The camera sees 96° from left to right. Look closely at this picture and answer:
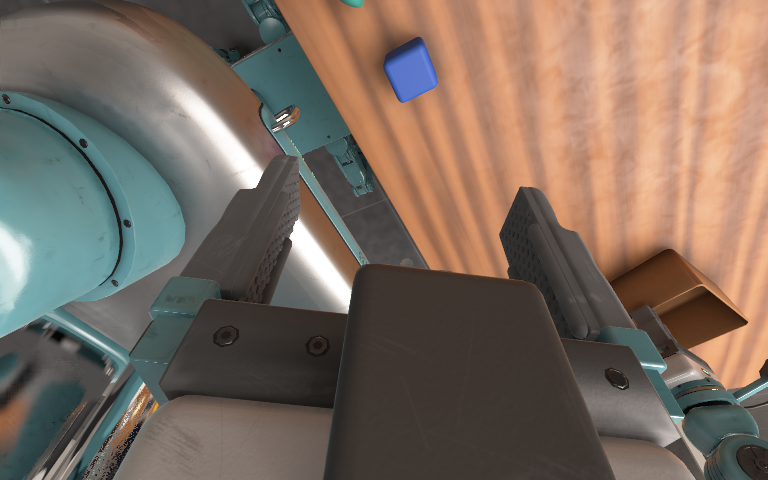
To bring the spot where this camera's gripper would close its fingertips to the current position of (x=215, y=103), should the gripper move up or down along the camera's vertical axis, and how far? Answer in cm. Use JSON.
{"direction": "up", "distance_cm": 7.7}

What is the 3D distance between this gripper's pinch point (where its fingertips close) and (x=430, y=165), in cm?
36.8

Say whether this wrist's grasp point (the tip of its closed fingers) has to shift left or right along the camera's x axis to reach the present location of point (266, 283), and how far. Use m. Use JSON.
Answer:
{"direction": "left", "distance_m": 0.050}

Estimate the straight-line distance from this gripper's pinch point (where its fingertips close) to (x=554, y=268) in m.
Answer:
0.07

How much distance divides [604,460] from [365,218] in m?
1.47

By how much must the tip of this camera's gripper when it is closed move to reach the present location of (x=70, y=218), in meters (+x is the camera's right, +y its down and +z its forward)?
(-0.195, 0.006, 0.048)

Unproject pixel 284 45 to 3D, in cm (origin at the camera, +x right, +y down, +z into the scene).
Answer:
(-24.1, -47.2, 84.1)

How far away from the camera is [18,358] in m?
0.34

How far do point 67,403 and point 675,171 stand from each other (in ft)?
2.66

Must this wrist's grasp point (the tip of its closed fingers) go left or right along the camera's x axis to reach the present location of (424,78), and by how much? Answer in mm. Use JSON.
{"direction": "right", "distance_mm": 35}

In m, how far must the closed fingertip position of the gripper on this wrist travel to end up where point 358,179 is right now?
0.96

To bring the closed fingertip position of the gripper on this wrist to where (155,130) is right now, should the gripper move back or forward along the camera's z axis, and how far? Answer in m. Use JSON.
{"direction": "forward", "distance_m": 0.081}

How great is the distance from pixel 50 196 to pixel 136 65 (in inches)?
3.74

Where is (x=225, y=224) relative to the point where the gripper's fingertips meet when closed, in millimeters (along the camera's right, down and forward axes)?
(-59, 14, -50)

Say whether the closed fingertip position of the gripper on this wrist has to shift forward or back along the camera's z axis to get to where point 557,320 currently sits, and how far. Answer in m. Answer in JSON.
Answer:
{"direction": "back", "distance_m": 0.048}

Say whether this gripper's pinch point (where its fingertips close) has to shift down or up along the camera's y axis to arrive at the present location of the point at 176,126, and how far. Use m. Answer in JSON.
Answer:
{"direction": "up", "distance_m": 0.059}

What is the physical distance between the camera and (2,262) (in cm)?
18.4

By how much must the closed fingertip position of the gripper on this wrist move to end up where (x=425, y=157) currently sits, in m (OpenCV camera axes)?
(0.050, -0.100, 0.344)

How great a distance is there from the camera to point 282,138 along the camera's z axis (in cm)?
29.9

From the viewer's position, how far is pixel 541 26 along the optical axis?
39.1 centimetres
